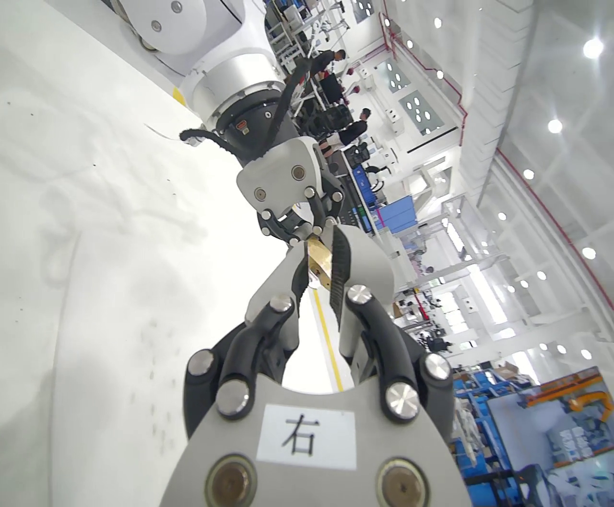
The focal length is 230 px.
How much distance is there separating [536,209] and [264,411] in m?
6.926

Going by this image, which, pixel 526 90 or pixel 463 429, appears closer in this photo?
pixel 463 429

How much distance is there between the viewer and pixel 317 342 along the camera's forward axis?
51.9 centimetres

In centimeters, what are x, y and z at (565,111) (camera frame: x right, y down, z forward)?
(399.3, -209.4, 336.7)

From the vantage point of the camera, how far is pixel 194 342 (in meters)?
0.266

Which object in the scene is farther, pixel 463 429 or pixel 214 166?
pixel 463 429

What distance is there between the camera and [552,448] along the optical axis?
4.230 ft

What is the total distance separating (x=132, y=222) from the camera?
25.9 cm

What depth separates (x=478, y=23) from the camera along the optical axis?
349.8 centimetres

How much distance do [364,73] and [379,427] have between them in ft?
27.160

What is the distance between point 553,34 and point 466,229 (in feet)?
9.738

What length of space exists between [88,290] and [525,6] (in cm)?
497.4

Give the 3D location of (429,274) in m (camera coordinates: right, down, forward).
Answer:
(1.563, 0.428, 3.119)

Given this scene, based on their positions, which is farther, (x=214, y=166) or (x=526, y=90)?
(x=526, y=90)

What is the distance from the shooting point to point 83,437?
0.492 feet

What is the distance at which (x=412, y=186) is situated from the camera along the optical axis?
6.719 m

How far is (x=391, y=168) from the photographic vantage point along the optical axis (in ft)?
13.337
